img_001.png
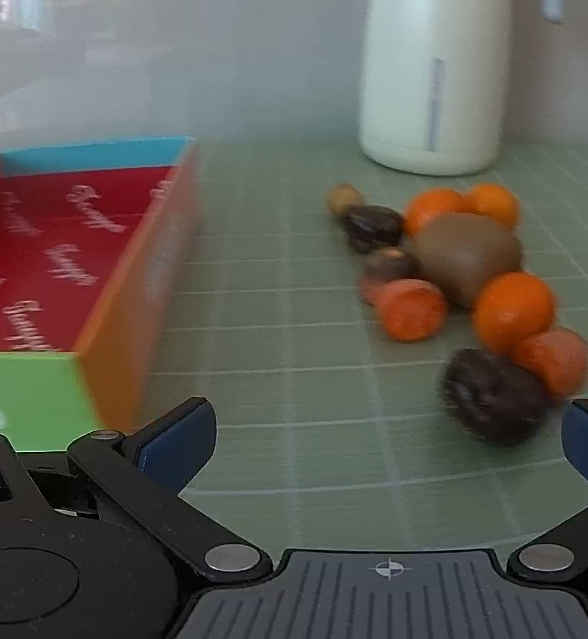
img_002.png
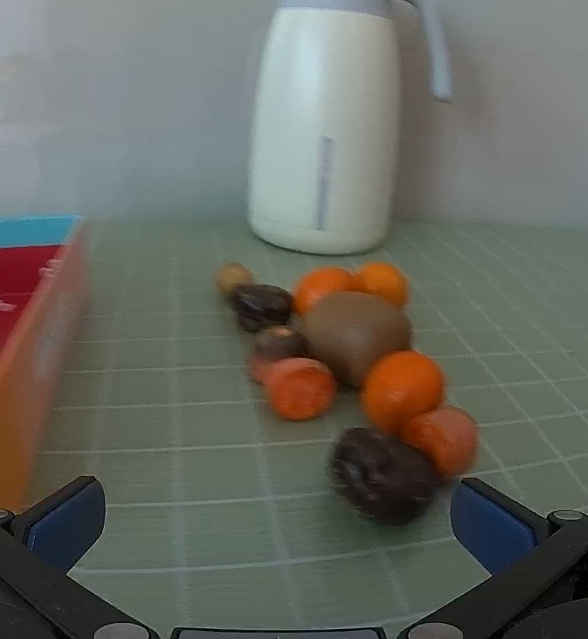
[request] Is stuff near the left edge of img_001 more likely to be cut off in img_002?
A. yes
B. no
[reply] A
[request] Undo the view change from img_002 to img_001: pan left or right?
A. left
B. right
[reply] B
